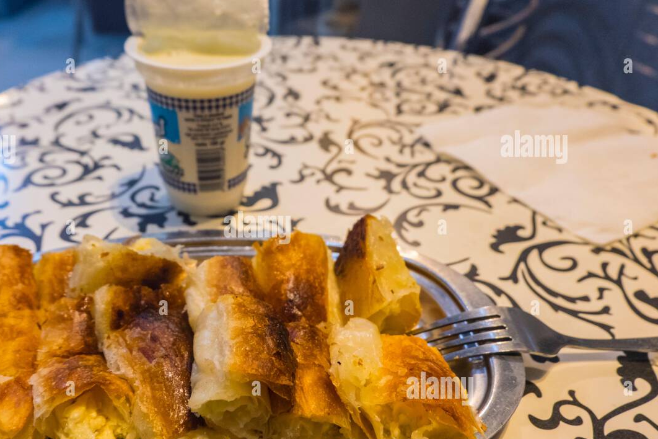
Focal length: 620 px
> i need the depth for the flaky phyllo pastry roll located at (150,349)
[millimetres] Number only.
261
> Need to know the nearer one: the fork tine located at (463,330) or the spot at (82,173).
fork tine located at (463,330)
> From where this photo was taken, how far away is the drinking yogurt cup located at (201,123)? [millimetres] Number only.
347
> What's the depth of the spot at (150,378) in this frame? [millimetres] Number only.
253
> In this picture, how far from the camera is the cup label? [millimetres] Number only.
355
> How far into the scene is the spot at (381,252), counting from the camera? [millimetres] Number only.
294
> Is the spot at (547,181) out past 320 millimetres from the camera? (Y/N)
Y.
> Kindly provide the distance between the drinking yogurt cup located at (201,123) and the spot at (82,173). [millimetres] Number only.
145
